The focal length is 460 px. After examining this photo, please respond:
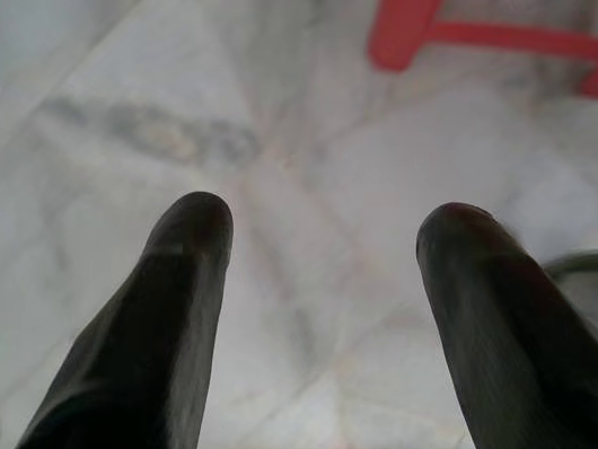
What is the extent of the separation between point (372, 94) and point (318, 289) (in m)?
0.298

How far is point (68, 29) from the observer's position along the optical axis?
789mm

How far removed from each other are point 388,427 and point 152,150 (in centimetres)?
55.0

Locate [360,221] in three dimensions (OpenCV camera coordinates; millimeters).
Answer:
(89, -4, 671)

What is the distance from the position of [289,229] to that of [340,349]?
190 mm

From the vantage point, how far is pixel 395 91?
0.663 m

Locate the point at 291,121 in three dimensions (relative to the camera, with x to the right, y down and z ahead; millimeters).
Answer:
(-12, -155, 685)

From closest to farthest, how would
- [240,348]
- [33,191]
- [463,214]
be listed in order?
1. [463,214]
2. [240,348]
3. [33,191]

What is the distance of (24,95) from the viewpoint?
800mm

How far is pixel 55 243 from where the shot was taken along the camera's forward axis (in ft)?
2.577

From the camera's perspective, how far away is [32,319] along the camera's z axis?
2.641 feet

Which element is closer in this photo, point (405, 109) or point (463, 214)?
point (463, 214)

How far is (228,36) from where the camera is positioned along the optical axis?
704 millimetres

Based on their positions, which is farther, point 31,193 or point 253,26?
point 31,193

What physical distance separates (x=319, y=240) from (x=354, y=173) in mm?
112

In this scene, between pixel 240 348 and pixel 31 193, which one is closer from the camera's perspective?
pixel 240 348

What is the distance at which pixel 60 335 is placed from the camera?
792mm

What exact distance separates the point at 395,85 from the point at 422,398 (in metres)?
0.452

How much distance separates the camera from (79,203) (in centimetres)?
76.7

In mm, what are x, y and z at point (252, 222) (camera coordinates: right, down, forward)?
(-72, -2, 697)

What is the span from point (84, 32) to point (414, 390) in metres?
0.796

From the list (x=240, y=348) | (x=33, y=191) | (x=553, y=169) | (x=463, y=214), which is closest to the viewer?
(x=463, y=214)

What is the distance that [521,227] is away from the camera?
63.8 cm
